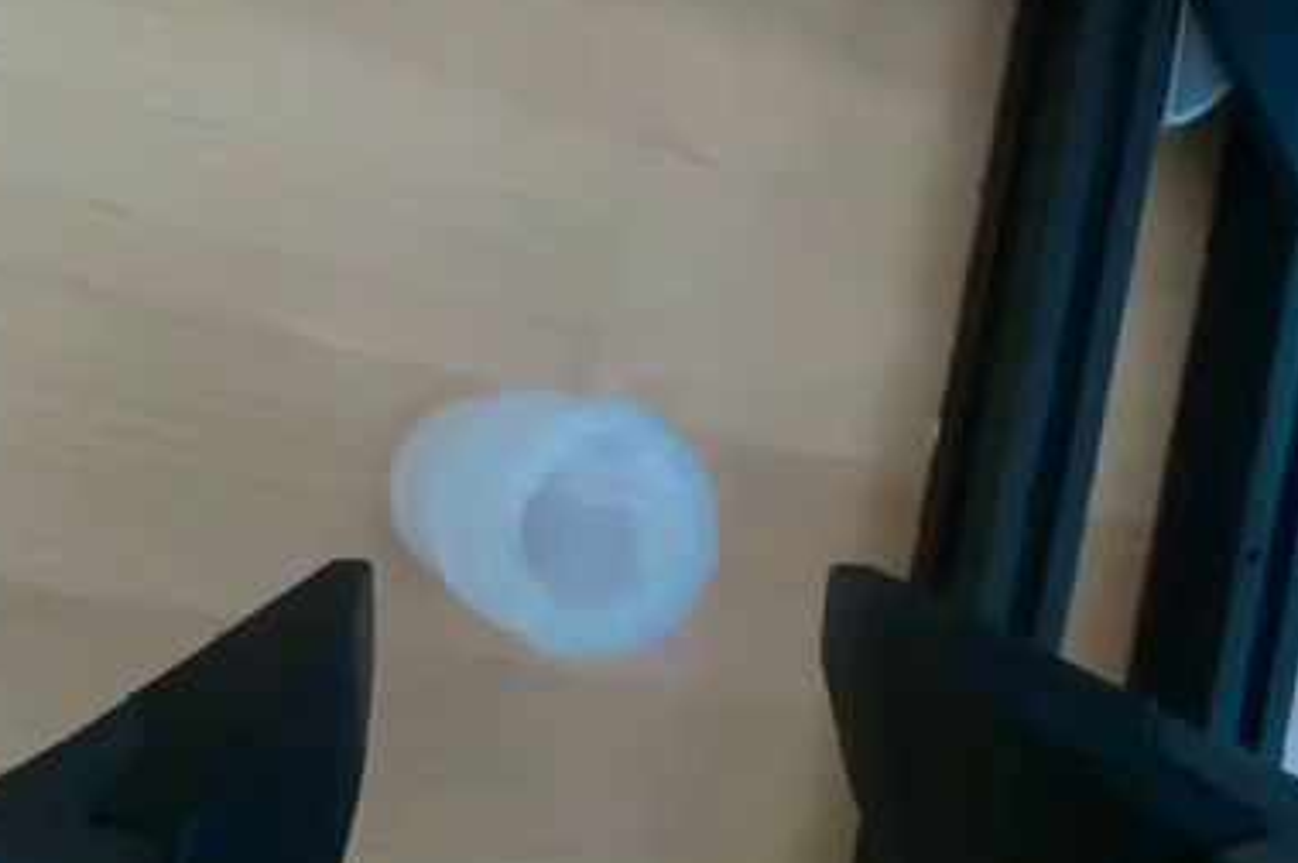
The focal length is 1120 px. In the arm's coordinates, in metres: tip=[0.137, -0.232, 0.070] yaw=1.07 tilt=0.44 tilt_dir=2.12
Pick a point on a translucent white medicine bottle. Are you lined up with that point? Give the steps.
Translucent white medicine bottle: at (553, 515)
Going straight down, the gripper lands at: (539, 592)
Error right in the picture ≈ 0.002 m
Error up in the picture ≈ 0.009 m
Picture right, in the arm's axes = (cos(yaw), sin(yaw)) = (cos(1.07), sin(1.07)) = (0.480, 0.877)
Picture up, in the arm's axes = (-sin(yaw), cos(yaw)) = (-0.877, 0.480)
Move = error right × picture right + error up × picture up = 0.002 × (0.480, 0.877) + 0.009 × (-0.877, 0.480) = (-0.007, 0.006) m
Goal = tip + move = (0.137, -0.232) + (-0.007, 0.006) = (0.130, -0.226) m
Length of the move = √((-0.007)² + 0.006²) = 0.009 m
Lined up (within 0.02 m)? 0.009 < 0.02, so yes
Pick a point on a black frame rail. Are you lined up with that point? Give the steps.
Black frame rail: at (1049, 330)
Going straight down, the gripper lands at: (539, 592)
Error right in the picture ≈ 0.110 m
Error up in the picture ≈ 0.039 m
Picture right, in the arm's axes = (cos(yaw), sin(yaw)) = (cos(1.07), sin(1.07)) = (0.480, 0.877)
Picture up, in the arm's axes = (-sin(yaw), cos(yaw)) = (-0.877, 0.480)
Move = error right × picture right + error up × picture up = 0.110 × (0.480, 0.877) + 0.039 × (-0.877, 0.480) = (0.019, 0.115) m
Goal = tip + move = (0.137, -0.232) + (0.019, 0.115) = (0.156, -0.117) m
Length of the move = √(0.019² + 0.115²) = 0.117 m
Lined up (within 0.02 m)? 0.117 ≥ 0.02, so no
